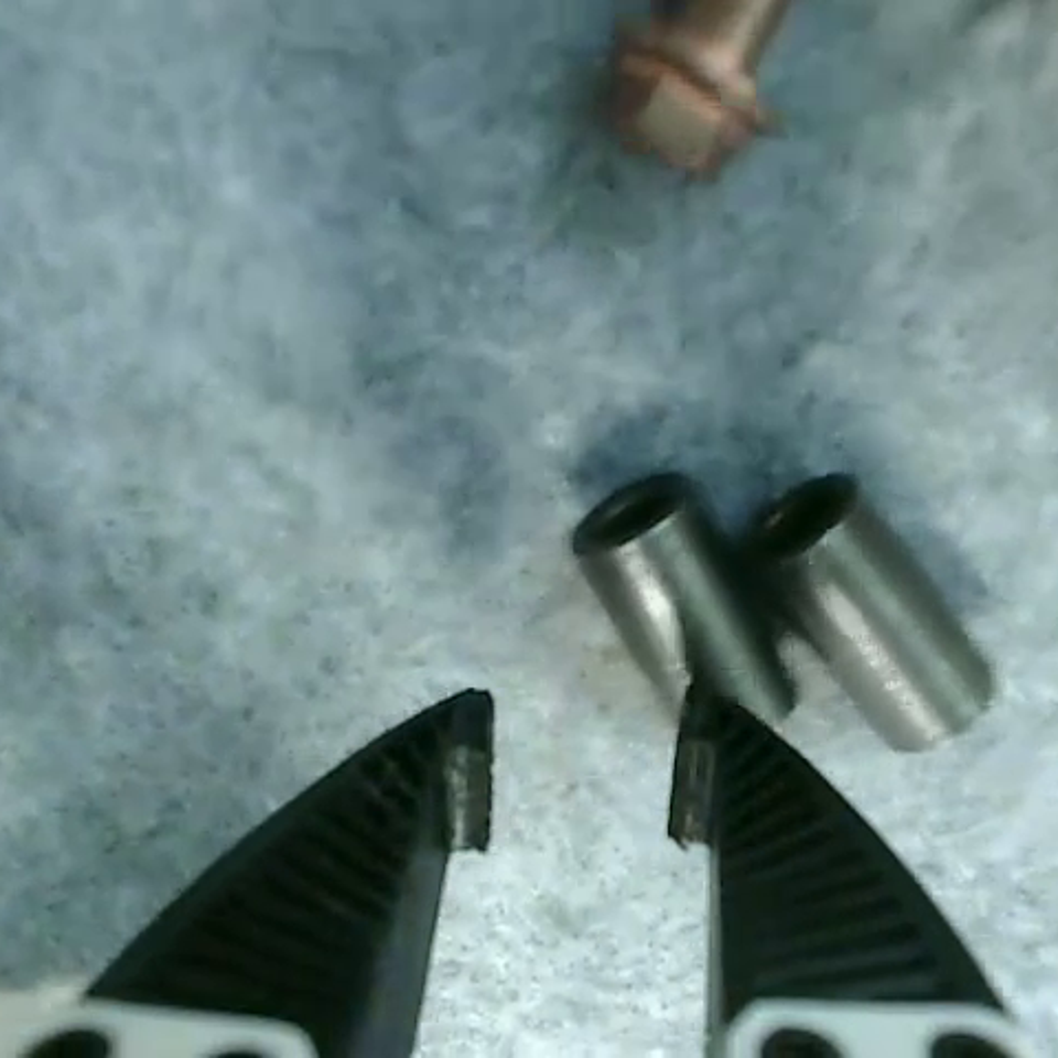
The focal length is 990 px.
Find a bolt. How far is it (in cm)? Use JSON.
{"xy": [688, 109], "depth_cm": 10.2}
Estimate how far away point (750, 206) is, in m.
0.12
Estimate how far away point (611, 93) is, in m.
0.11
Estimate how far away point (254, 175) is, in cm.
11.5
